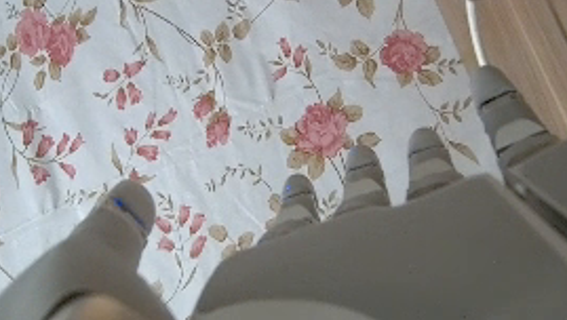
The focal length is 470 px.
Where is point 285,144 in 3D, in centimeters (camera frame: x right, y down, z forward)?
(0.1, -1.8, 51.7)

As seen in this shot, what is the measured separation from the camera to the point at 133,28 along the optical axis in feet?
1.811

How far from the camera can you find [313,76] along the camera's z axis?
517 millimetres

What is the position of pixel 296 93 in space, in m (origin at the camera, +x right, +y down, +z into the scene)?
(0.013, -0.070, 0.519)

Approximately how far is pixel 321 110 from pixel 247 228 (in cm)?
14.3

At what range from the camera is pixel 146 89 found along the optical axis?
21.44 inches

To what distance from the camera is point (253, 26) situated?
1.739 feet

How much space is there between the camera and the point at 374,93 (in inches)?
19.98

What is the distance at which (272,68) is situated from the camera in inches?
20.63

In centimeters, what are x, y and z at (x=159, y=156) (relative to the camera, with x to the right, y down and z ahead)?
(-14.6, -0.5, 53.8)

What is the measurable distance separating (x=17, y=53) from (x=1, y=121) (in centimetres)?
8.2

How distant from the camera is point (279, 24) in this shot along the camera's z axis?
1.725 feet

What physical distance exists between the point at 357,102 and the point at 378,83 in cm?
2.9

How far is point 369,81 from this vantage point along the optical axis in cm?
50.9

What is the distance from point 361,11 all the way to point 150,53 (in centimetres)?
25.2

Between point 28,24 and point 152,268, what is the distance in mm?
330

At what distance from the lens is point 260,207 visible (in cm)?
51.7

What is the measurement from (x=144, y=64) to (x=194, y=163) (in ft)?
0.423
